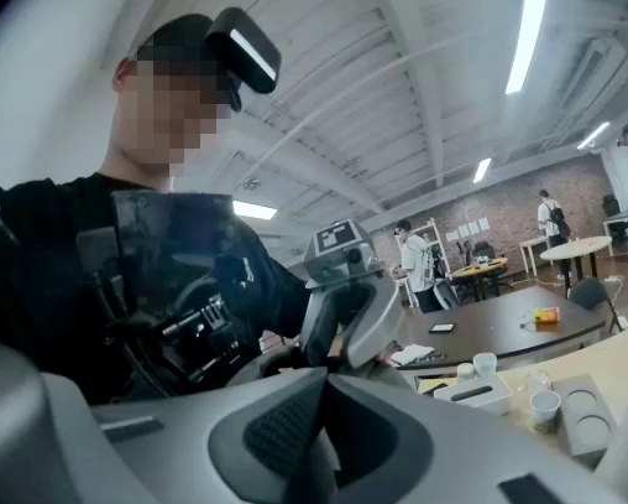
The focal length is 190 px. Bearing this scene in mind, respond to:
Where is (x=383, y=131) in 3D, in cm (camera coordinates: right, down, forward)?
(97.5, -176.9, 241.8)

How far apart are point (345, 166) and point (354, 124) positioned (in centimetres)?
89.9

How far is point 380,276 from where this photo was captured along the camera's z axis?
0.175 meters

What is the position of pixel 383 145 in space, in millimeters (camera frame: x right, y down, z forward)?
(1081, -1728, 2719)

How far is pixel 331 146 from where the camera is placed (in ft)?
8.447

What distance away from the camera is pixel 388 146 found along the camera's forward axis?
2.757m

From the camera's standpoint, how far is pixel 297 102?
1.746 m

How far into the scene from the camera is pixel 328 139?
240.8 centimetres

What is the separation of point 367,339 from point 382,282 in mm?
63

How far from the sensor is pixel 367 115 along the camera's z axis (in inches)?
82.67

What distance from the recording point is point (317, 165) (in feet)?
8.652

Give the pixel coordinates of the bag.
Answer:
[556, 222]

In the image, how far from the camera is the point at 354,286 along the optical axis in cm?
18.5
